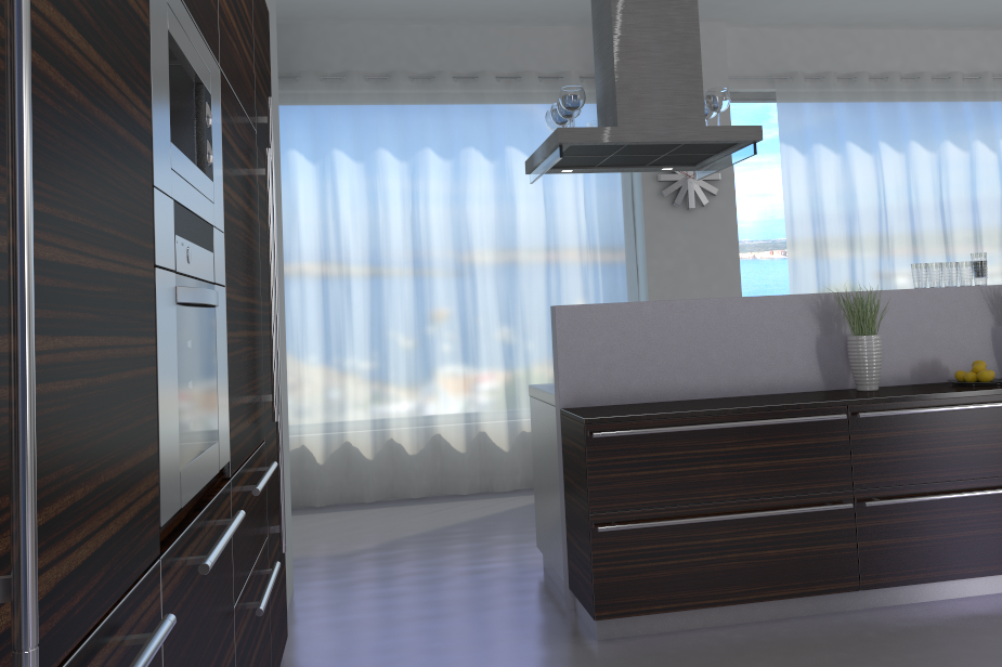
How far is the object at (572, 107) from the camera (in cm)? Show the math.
Endpoints: (572, 85), (572, 125)
Physical span ~ 18.9 cm
Apparent span = 125 - 85 = 40 px
Focal length ~ 960 px
Depth = focal length * physical span / apparent span = 960 * 18.9 / 40 = 453.6 cm
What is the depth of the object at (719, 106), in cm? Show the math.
Endpoints: (708, 91), (708, 125)
Physical span ~ 16.3 cm
Apparent span = 125 - 91 = 34 px
Depth = focal length * physical span / apparent span = 960 * 16.3 / 34 = 460.2 cm
